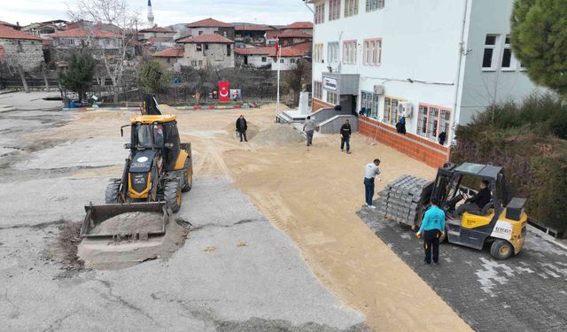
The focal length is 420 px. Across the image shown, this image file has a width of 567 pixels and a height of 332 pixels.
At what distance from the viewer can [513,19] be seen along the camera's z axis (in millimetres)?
10492

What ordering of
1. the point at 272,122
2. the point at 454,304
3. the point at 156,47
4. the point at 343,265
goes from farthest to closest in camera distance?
the point at 156,47 → the point at 272,122 → the point at 343,265 → the point at 454,304

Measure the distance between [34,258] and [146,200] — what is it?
106 inches

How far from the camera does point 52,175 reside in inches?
601

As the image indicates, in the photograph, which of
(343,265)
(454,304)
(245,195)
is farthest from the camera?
(245,195)

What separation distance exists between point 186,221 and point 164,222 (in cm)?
141

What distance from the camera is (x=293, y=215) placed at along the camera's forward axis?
11.2 m

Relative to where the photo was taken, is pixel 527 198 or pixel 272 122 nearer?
pixel 527 198

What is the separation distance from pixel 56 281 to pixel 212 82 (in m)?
37.3

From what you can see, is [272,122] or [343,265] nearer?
[343,265]

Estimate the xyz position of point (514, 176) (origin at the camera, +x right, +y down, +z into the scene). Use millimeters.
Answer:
(5908, 272, 10797)

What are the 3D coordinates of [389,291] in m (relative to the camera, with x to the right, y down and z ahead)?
(1.87, 2.22, 7.45)

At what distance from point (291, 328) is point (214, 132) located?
1871 centimetres

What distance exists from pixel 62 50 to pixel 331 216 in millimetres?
56487

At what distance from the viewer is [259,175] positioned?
49.7 feet

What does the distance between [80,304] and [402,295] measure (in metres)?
5.46

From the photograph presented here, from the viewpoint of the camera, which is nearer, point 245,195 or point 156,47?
point 245,195

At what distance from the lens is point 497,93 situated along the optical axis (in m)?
14.7

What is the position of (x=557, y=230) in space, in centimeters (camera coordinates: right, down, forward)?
(618, 146, 951)

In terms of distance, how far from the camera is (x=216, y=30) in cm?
6888

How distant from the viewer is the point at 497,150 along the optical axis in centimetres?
1181

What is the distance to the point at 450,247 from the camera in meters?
9.10

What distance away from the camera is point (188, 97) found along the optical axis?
1580 inches
